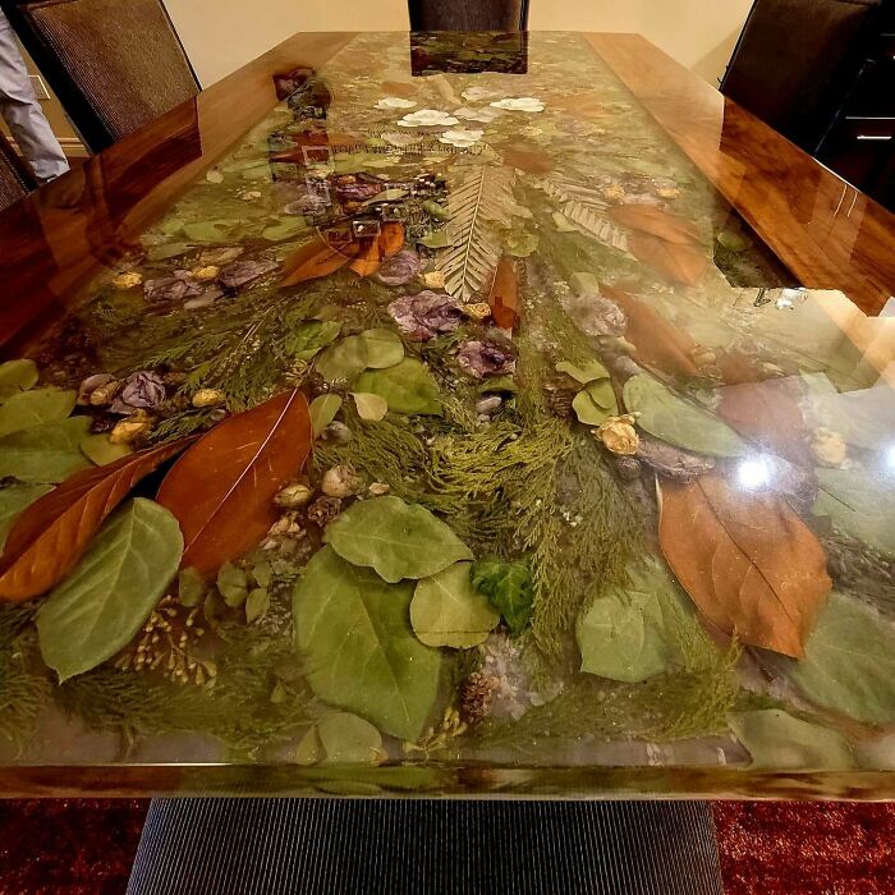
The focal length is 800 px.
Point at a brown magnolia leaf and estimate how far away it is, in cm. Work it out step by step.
Pixel: (744, 561)
Opposite edges: (669, 482), (811, 630)
Span in pixels = √((811 − 669)² + (630 − 482)²) = 205 px
Physical span ≈ 12.0 cm
Distance from the camera = focal length × physical span ÷ span in pixels = 800 × 12.0 ÷ 205 = 46.8 cm
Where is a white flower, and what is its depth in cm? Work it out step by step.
Pixel: (427, 119)
Opposite edges: (398, 122), (458, 119)
Span in pixels = √((458 − 398)² + (122 − 119)²) = 60 px
Physical span ≈ 8.2 cm
Distance from the camera = focal length × physical span ÷ span in pixels = 800 × 8.2 ÷ 60 = 109.3 cm
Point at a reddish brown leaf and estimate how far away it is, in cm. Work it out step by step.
Pixel: (237, 480)
Opposite edges: (183, 564), (299, 391)
Span in pixels = √((299 − 183)² + (564 − 391)²) = 208 px
Physical span ≈ 13.3 cm
Distance from the camera = focal length × physical span ÷ span in pixels = 800 × 13.3 ÷ 208 = 51.2 cm
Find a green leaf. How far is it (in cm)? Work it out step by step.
Pixel: (365, 645)
Opposite edges: (311, 560), (418, 737)
Span in pixels = √((418 − 311)² + (737 − 560)²) = 207 px
Physical span ≈ 11.2 cm
Distance from the camera = focal length × physical span ÷ span in pixels = 800 × 11.2 ÷ 207 = 43.3 cm
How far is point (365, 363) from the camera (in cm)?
60.9
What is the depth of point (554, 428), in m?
0.55
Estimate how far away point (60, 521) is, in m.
0.48
